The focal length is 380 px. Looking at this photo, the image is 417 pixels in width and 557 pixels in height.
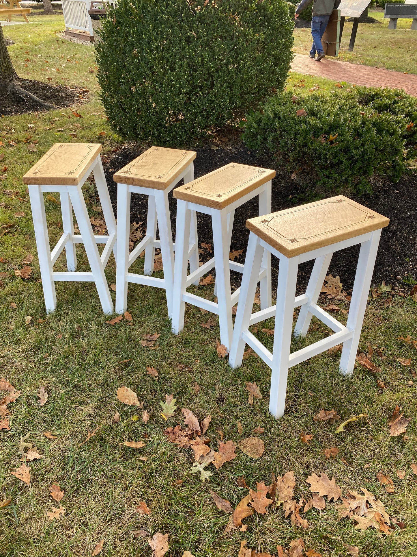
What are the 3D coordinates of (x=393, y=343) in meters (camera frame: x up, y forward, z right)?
(-0.49, 2.90, 1.41)

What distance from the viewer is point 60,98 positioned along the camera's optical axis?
305 inches

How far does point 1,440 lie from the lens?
91.4 inches

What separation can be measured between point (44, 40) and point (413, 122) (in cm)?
1318

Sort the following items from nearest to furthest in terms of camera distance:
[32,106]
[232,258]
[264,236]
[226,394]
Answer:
[264,236]
[226,394]
[232,258]
[32,106]

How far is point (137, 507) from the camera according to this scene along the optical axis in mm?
1991

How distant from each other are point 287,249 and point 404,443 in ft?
4.67

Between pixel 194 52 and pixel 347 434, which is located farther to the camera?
pixel 194 52

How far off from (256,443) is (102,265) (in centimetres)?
173

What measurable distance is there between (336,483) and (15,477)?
5.86 feet

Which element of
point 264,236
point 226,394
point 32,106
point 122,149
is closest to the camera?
point 264,236

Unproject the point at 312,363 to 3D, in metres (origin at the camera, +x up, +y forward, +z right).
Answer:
(-0.61, 2.74, 0.74)

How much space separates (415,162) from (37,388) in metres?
5.27

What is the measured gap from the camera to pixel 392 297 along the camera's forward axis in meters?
3.32

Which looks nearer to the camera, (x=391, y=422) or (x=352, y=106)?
(x=391, y=422)

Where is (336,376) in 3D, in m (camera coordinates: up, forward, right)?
(-0.68, 2.64, 0.88)

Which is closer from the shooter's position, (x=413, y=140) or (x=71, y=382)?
(x=71, y=382)

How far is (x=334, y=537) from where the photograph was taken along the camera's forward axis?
6.16ft

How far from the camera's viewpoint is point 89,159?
2883 millimetres

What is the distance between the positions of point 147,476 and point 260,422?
739mm

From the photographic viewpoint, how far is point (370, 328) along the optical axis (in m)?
3.01

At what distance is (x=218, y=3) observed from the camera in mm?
4199

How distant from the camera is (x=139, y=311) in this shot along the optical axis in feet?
10.4
